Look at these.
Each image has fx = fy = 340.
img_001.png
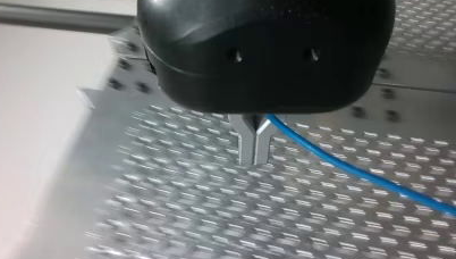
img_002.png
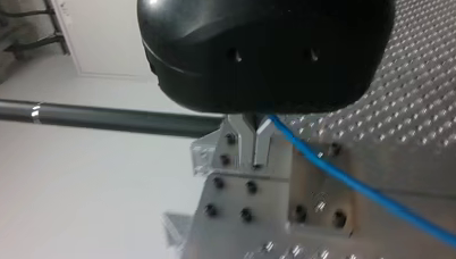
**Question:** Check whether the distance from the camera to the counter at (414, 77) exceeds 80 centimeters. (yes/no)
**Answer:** No

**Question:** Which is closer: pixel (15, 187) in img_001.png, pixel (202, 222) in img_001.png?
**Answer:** pixel (202, 222) in img_001.png

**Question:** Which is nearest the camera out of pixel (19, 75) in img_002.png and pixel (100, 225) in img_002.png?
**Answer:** pixel (100, 225) in img_002.png

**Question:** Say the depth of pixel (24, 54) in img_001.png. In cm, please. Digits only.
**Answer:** 45.2

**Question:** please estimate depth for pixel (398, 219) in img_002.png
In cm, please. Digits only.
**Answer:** 27.2

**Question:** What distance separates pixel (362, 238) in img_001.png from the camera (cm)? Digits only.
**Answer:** 25.1

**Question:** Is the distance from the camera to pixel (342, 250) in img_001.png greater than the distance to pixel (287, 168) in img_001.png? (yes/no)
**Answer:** No

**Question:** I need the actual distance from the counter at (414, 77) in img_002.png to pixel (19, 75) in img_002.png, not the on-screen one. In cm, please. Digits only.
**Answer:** 195.1

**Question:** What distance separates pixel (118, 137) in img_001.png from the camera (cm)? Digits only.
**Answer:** 31.6

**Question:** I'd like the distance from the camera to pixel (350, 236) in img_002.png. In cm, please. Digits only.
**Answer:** 26.2

